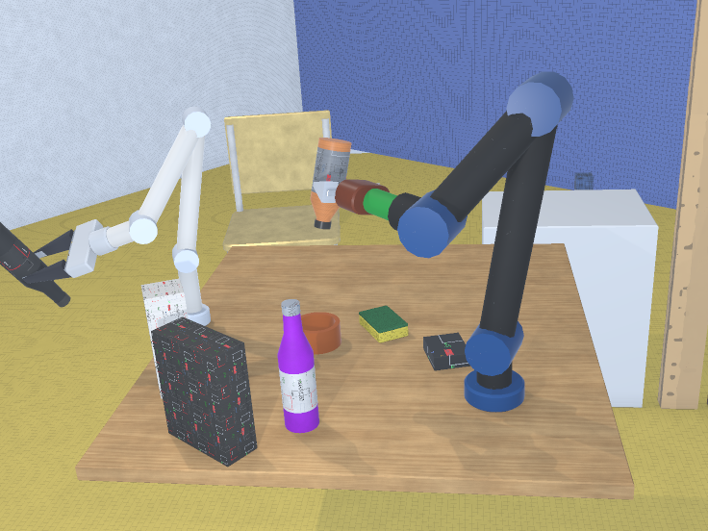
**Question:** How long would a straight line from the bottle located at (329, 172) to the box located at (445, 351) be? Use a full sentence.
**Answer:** The distance of the bottle located at (329, 172) from the box located at (445, 351) is about 0.42m.

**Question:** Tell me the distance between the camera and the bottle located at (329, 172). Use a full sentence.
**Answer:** In camera coordinates, the bottle located at (329, 172) has a depth of 1.41m.

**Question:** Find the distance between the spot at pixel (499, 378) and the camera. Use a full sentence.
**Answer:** Along the camera's viewing axis, the spot at pixel (499, 378) is 1.41m out.

